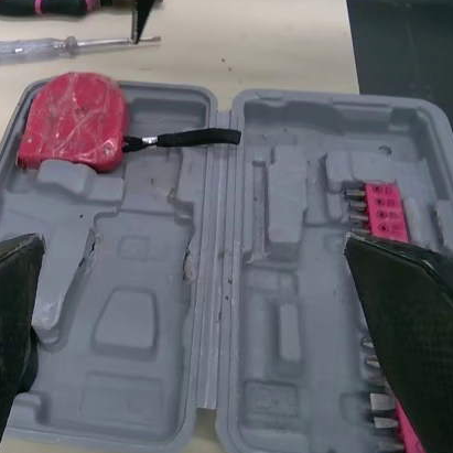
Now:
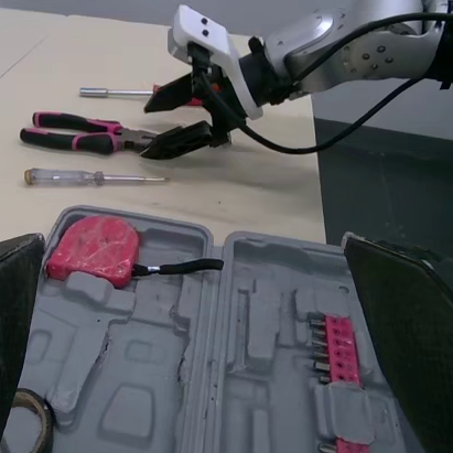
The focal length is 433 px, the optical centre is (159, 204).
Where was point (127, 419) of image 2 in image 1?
[124, 329]
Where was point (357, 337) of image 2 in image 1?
[407, 207]
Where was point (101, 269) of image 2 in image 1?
[83, 155]
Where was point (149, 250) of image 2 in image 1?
[139, 125]
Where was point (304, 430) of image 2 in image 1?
[343, 323]
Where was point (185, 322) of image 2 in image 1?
[188, 207]
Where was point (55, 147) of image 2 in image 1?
[15, 14]
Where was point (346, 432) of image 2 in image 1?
hidden
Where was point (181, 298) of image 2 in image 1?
[181, 179]
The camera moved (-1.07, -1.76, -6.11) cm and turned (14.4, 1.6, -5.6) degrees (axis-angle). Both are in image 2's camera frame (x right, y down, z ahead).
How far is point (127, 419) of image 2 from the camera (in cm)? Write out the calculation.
In image 1: (124, 329)
Lens distortion: small
Without the rotation = (124, 329) rotated by (-14.4, -1.6, 5.6) degrees = (88, 454)
Disparity in x = 88 - 127 = -39 px
Pixels from centre = 88 - 159 = -71 px
Depth = (focal length × move right - pixels from centre × move ahead) / disparity = (433 × (-1.07) - (-71) × (-6.11)) / (-39) = (-463.31 - 433.81) / (-39) = -897.12 / (-39) = 23.0 cm
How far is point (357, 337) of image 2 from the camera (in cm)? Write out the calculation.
In image 1: (407, 207)
Lens distortion: small
Without the rotation = (407, 207) rotated by (-14.4, -1.6, 5.6) degrees = (394, 342)
Disparity in x = 394 - 357 = 37 px
Pixels from centre = 394 - 159 = 235 px
Depth = (focal length × move right - pixels from centre × move ahead) / disparity = (433 × (-1.07) - 235 × (-6.11)) / 37 = (-463.31 - (-1435.85)) / 37 = 972.54 / 37 = 26.3 cm
